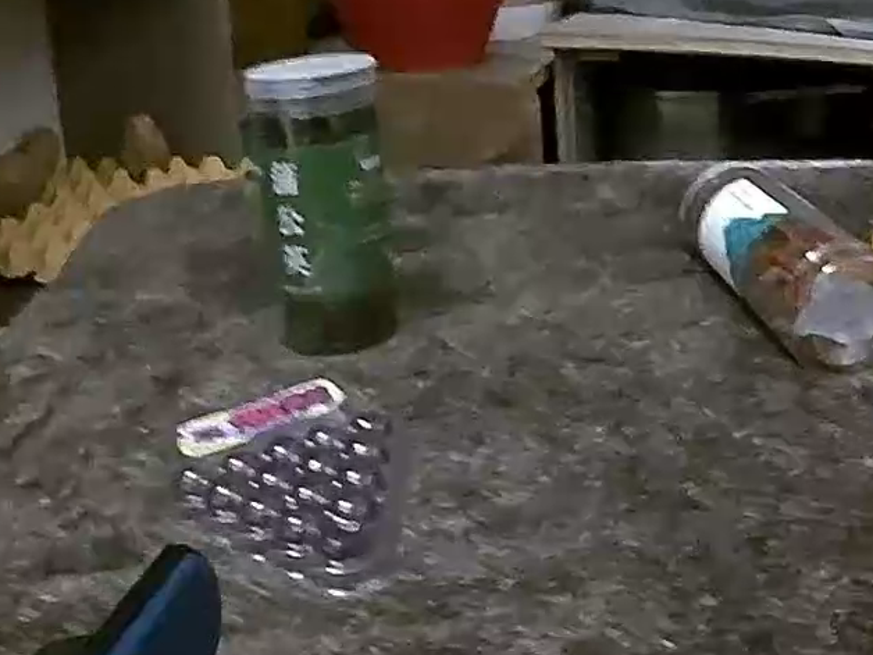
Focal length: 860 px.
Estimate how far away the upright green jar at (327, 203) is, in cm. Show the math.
Actual size ≈ 5.7 cm
Edges: (263, 211), (390, 197)
Size in pixels = √((390 - 263)² + (211 - 197)²) = 128 px
Depth = focal length · actual size / size in pixels = 860 · 5.7 / 128 = 38.3 cm
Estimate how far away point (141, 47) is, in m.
0.871
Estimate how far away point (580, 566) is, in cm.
25.6
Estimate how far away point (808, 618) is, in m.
0.231
